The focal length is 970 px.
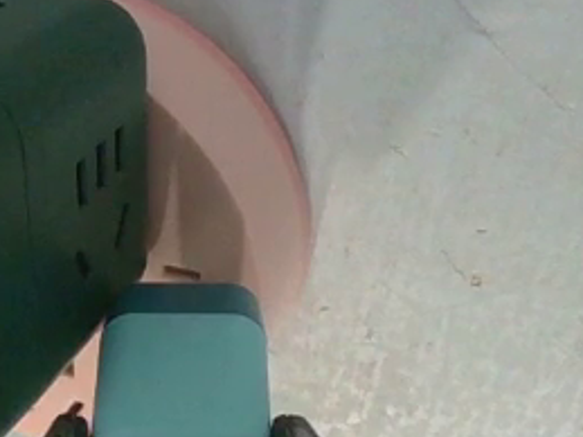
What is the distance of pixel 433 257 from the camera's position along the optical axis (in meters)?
0.201

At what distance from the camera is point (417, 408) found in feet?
0.719

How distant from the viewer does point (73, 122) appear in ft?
0.457

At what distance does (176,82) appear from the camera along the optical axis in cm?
18.8

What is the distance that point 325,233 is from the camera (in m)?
0.206

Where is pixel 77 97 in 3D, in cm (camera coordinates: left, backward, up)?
(3.1, -14.0, 1.7)

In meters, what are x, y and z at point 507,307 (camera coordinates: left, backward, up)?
(-0.043, -0.201, -0.018)

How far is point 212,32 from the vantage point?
0.192 meters

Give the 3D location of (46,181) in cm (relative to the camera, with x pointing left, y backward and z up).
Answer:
(3.5, -13.5, 0.5)

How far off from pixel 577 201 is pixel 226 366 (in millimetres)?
79

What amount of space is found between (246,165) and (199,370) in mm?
59

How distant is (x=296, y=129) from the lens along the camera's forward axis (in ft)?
0.644

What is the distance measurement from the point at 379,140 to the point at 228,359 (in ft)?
0.212

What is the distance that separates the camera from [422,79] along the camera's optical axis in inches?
7.27

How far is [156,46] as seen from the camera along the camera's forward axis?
0.188 m
